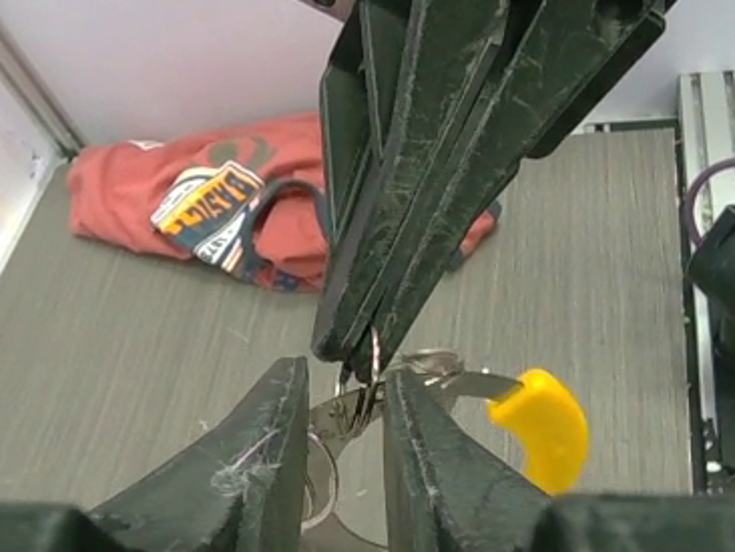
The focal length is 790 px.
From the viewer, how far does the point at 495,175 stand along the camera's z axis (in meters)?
0.141

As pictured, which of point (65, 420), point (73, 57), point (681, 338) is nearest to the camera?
point (681, 338)

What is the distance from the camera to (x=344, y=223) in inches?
6.50

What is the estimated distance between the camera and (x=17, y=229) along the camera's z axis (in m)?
0.899

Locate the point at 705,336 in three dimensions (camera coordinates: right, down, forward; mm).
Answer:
(259, 46, 604)

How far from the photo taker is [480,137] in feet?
0.454

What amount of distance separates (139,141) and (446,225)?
865 mm

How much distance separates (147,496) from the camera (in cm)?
8.2

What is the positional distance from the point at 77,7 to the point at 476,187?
31.72 inches

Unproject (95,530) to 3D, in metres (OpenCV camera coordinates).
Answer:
(-0.015, 0.014, 0.041)

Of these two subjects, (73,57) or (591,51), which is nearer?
(591,51)

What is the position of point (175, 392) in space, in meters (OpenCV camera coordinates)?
(-0.174, 0.106, 0.708)

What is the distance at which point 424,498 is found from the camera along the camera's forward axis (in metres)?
0.083

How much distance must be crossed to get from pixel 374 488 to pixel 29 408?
35.7cm

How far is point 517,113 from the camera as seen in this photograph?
0.138 m

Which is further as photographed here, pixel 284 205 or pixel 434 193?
pixel 284 205

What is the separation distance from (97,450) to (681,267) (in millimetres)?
527

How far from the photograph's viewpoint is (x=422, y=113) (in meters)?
0.137

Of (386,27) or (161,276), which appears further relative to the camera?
(161,276)

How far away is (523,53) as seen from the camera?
5.33 inches

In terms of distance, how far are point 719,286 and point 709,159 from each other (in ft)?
0.800

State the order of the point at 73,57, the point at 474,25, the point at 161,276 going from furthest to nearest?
the point at 73,57 > the point at 161,276 > the point at 474,25
